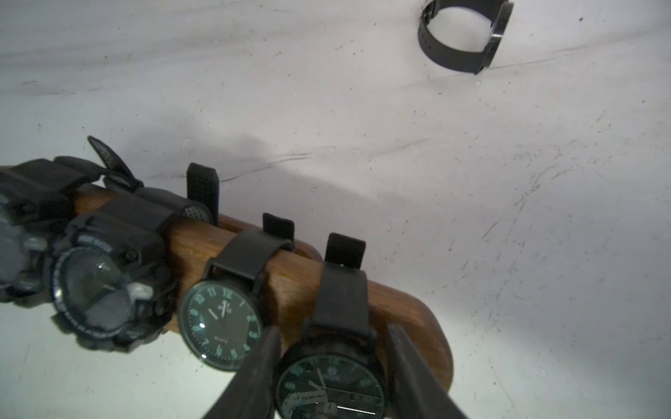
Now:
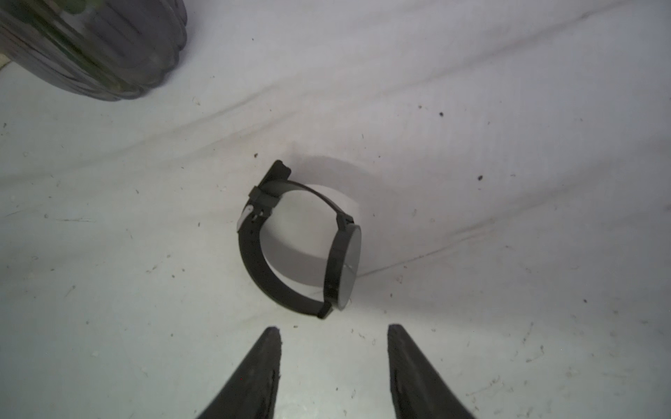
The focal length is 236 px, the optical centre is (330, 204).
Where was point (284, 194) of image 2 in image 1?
[439, 11]
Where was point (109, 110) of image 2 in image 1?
out of view
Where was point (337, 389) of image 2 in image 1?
[465, 133]
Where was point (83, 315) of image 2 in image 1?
[287, 70]
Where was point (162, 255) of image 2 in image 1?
[347, 39]
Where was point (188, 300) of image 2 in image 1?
[364, 68]
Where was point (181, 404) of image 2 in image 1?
[355, 130]
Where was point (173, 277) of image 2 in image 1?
[354, 53]
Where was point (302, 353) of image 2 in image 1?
[443, 109]
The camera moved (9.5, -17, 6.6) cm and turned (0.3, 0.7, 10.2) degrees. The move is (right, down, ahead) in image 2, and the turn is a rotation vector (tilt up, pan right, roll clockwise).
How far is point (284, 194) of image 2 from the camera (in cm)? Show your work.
Same point in image 1: (439, 11)
Lens distortion: small, but non-square pixels can throw off triangulation
Estimated depth ≈ 15.0 cm
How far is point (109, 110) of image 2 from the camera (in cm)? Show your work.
Same point in image 1: out of view, so can't triangulate
Estimated depth ≈ 16.8 cm
